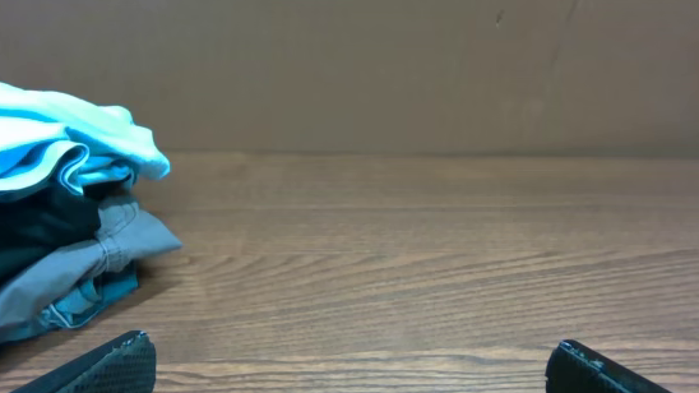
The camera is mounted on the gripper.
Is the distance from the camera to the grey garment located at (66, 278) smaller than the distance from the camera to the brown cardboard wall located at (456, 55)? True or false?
True.
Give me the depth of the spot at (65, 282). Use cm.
Estimated at 27.2 centimeters.
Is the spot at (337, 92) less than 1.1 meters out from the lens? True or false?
True.
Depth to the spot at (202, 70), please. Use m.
Maybe 0.532 meters.
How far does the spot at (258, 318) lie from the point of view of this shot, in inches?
It's 12.9 inches away.
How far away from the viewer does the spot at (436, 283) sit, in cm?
Looks like 37.5 centimeters.
